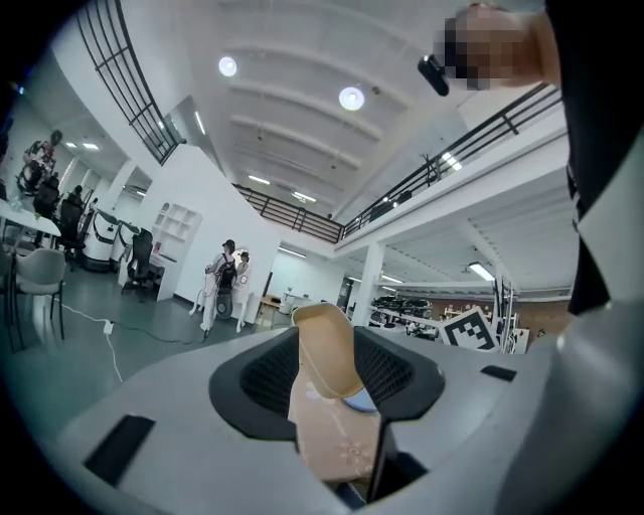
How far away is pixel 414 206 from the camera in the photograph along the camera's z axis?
197.5 cm

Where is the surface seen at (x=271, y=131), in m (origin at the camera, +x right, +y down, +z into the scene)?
(-2.034, -4.769, 4.673)

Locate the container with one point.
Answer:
[328, 343]

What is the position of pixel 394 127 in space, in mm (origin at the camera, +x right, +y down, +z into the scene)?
(2206, -4030, 3655)

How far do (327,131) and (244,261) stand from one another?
5.209 metres

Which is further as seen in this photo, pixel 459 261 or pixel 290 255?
pixel 290 255

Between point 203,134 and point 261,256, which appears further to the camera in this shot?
point 203,134

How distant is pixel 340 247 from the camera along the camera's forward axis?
186.95 inches

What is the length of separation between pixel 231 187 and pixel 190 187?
1.066 m

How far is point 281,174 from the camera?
278.28 inches

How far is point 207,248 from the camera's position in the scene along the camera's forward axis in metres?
2.814

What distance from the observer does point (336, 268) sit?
243.47 inches

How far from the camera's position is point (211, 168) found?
2.967m

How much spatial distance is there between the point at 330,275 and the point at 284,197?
5.447 metres

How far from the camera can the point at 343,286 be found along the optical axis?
602.0cm

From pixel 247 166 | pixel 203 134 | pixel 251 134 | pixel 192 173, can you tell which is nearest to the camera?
pixel 192 173

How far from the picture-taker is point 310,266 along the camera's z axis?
596.4 centimetres

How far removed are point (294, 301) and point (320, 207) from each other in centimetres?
574.2
